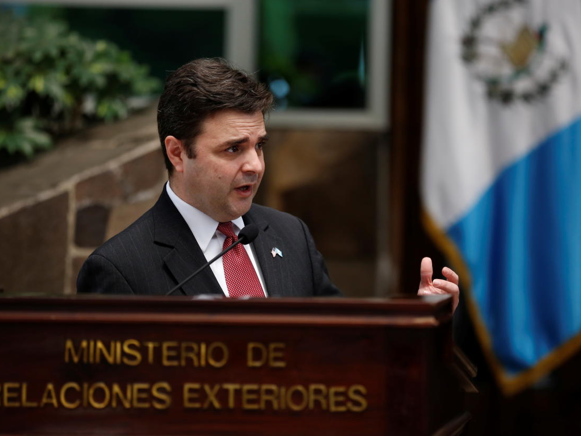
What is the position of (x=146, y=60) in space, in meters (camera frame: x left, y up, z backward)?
(0.86, 0.95, -10.08)

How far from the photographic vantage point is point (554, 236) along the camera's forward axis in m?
8.15

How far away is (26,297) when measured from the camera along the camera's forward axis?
3.32 metres

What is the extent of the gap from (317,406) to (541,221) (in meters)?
5.14

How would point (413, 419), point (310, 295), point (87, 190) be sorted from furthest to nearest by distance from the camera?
1. point (87, 190)
2. point (310, 295)
3. point (413, 419)

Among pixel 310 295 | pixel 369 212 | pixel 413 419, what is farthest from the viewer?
pixel 369 212

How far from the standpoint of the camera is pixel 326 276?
4.96m

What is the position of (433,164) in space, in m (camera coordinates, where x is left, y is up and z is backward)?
(-0.71, 0.27, -8.31)

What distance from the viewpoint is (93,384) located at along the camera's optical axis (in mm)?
3255

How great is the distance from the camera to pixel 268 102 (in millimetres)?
4532

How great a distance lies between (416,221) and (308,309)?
229 inches

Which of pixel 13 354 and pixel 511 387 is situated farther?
pixel 511 387

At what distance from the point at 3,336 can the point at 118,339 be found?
0.24m

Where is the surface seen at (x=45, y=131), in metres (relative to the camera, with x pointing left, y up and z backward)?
(1.34, 0.47, -9.19)

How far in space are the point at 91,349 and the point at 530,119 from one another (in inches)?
209

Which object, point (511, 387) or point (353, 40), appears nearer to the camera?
point (511, 387)

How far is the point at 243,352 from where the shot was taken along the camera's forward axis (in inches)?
128

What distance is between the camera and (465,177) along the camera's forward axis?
8275 millimetres

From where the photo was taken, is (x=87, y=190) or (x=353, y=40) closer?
(x=87, y=190)

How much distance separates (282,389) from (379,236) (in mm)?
6322

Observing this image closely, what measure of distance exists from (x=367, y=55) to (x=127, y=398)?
679cm

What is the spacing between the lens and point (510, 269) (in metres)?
8.16

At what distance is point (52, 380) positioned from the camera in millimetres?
3275
